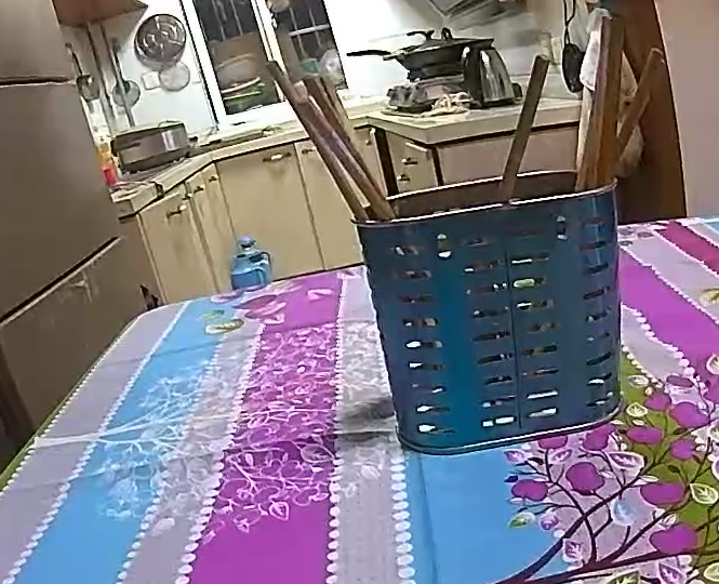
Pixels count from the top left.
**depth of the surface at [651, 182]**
From the viewpoint of this photo, the surface at [651, 182] is 1.609 metres away.

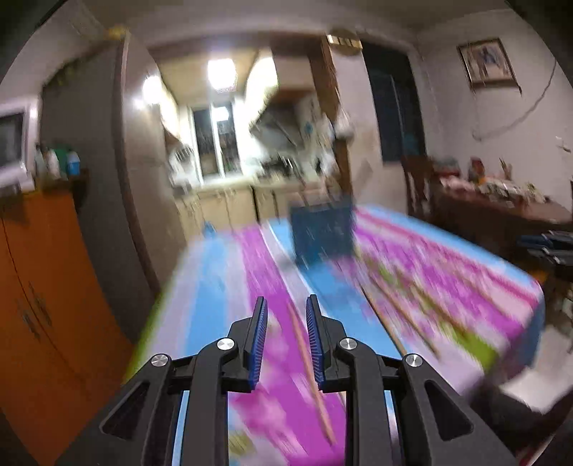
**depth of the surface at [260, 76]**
From the viewpoint of this photo, the surface at [260, 76] is 1.919 metres away.

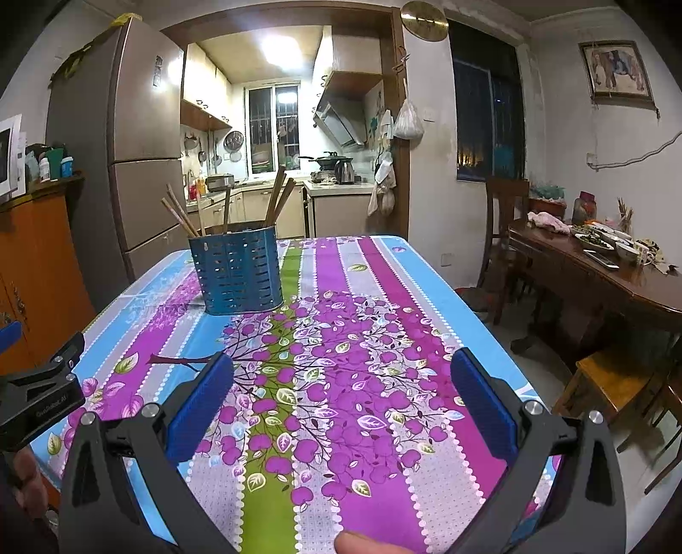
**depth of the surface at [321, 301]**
From the viewpoint of this photo, the surface at [321, 301] is 0.459 metres away.

